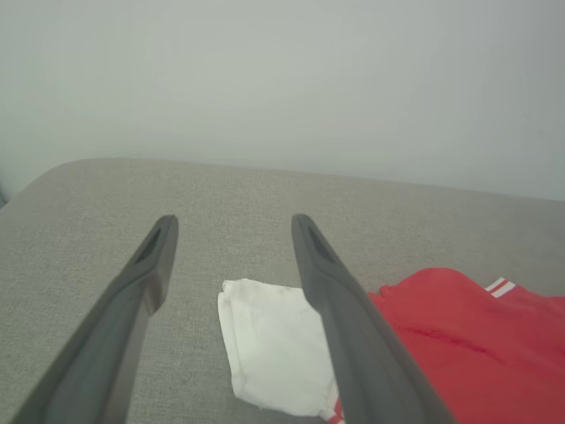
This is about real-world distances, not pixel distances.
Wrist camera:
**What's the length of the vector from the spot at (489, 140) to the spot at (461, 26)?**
About 24.9 cm.

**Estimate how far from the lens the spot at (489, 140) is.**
About 64.1 cm.

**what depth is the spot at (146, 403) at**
About 19.5 cm.

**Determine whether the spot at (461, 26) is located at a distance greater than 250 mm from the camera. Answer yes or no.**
Yes.

